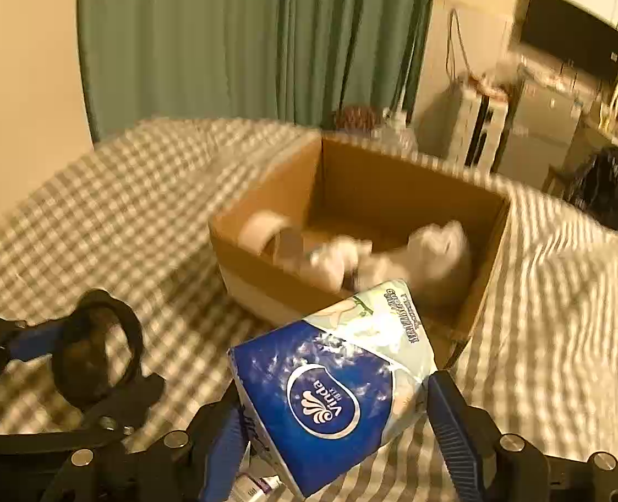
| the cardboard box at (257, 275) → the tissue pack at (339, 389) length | 17.7 cm |
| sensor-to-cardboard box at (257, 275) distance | 26.3 cm |
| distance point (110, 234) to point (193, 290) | 12.0 cm |
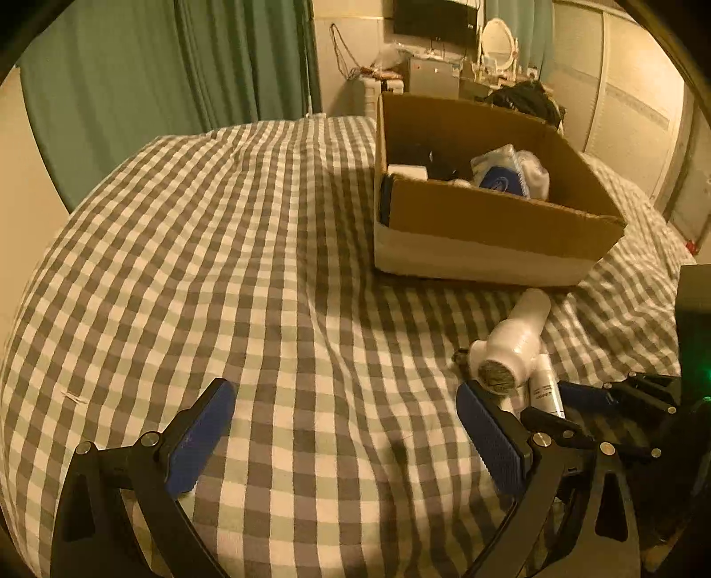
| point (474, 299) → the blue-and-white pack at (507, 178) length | 11.9 cm |
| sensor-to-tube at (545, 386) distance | 15.7 cm |
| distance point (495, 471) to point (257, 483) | 8.6 cm |
